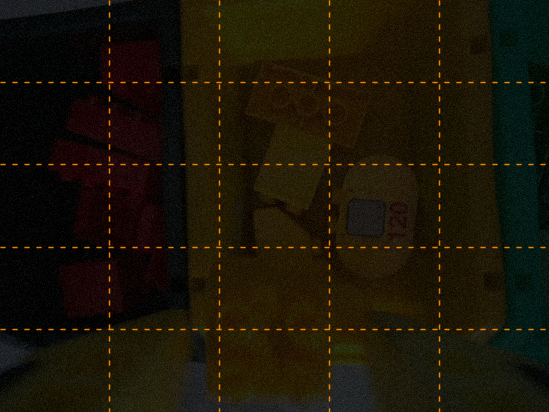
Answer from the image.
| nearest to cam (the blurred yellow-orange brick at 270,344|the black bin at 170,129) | The blurred yellow-orange brick |
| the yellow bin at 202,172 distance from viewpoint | 140 mm |
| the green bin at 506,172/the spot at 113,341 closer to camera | The spot at 113,341 |
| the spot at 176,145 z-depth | 142 mm |
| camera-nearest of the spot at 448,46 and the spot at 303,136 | The spot at 448,46 |
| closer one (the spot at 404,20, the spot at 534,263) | The spot at 534,263 |
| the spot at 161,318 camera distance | 84 mm |
